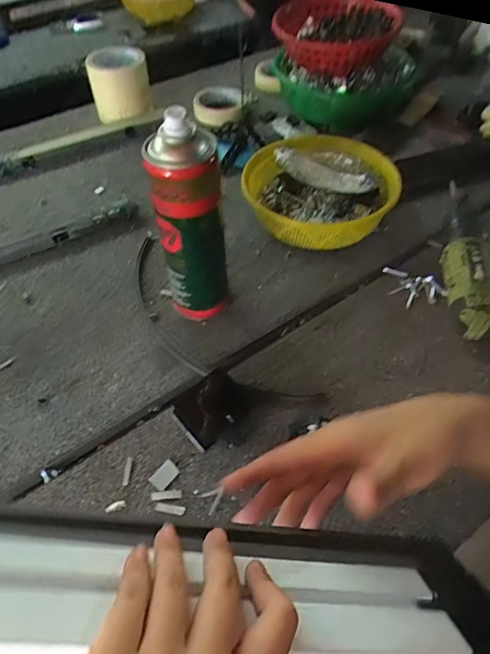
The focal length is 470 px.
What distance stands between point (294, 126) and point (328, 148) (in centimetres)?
20.0

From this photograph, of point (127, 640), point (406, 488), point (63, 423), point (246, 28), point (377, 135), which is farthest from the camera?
point (246, 28)

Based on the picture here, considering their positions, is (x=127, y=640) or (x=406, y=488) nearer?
(x=127, y=640)

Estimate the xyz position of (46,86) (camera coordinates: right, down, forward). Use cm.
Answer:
(-51.9, -63.1, 123.4)

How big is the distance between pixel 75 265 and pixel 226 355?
0.240 metres

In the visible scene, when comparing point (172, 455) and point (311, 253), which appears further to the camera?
point (311, 253)

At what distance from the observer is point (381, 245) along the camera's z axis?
61.6 cm

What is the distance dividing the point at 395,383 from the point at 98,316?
334 millimetres

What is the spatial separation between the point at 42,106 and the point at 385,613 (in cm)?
141.4

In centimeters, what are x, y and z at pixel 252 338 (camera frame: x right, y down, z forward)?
(0.8, 1.2, 51.8)

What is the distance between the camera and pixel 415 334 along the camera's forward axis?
0.520 meters

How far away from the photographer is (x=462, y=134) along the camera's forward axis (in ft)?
2.542

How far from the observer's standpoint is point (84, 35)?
137.2 centimetres

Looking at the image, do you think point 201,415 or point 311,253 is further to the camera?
point 311,253

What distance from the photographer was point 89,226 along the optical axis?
0.624 m

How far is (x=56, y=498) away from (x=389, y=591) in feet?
0.939

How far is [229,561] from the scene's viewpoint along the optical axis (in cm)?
23.8

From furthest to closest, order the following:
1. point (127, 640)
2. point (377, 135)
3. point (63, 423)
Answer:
1. point (377, 135)
2. point (63, 423)
3. point (127, 640)

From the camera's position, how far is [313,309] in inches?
21.32

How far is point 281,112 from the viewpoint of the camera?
92.5cm

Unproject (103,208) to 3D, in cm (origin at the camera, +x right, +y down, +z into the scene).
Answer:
(-19.0, -16.0, 63.3)

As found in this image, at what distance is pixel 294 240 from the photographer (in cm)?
58.0

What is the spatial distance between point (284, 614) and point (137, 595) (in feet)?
0.217
